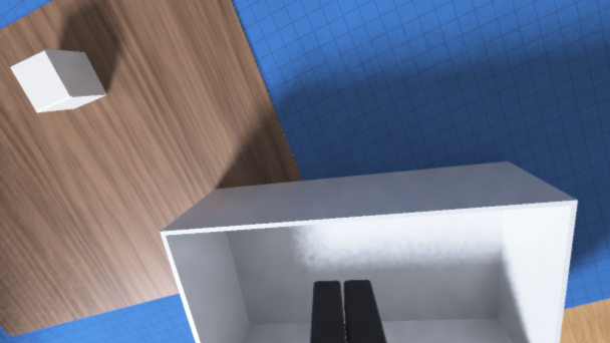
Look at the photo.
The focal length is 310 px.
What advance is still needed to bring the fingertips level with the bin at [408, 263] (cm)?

In the gripper's forward direction, the gap from the tips to the bin at [408, 263] measures 16.9 cm.

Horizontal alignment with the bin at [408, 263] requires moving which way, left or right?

From the hand's current position, the bin at [408, 263] is to the right.

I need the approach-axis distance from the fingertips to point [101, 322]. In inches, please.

Projected onto the approach axis, the distance from the fingertips to point [101, 322] comes to 8.5 in.

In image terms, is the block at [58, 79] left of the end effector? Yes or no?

yes

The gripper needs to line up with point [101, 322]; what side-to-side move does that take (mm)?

The left-right offset of point [101, 322] with respect to the end effector is 260 mm left.

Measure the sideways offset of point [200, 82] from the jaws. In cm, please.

Laterally, point [200, 82] lies away from the gripper tips by 10.8 cm left.

